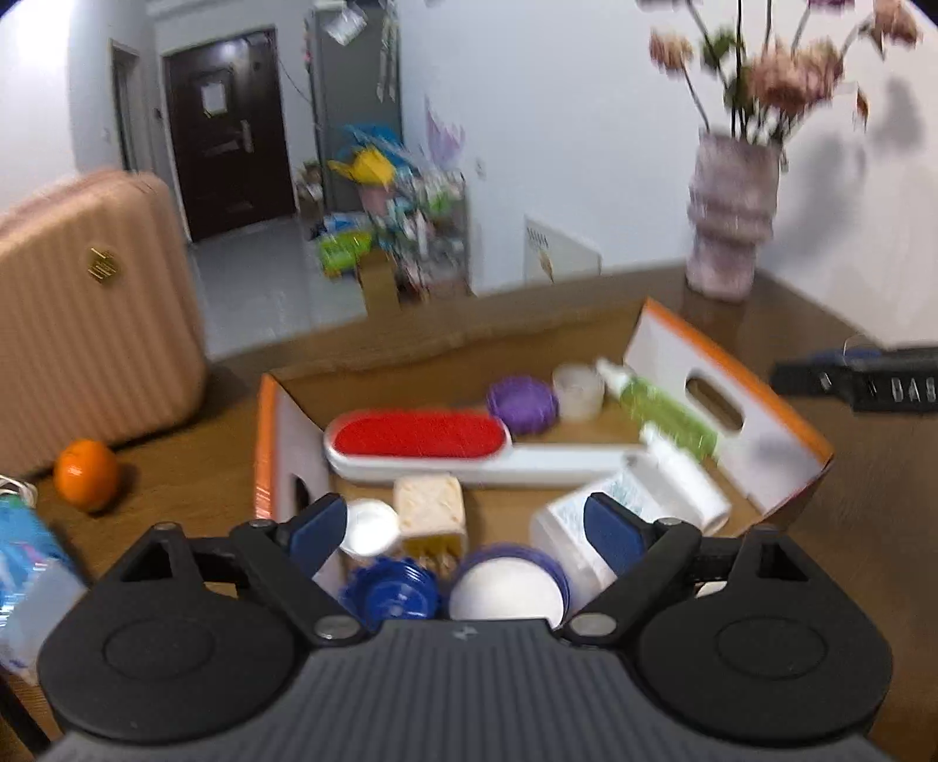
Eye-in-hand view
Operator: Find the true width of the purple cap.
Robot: I'd put it at 2.2 in.
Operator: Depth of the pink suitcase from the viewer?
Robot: Somewhere near 10.3 in.
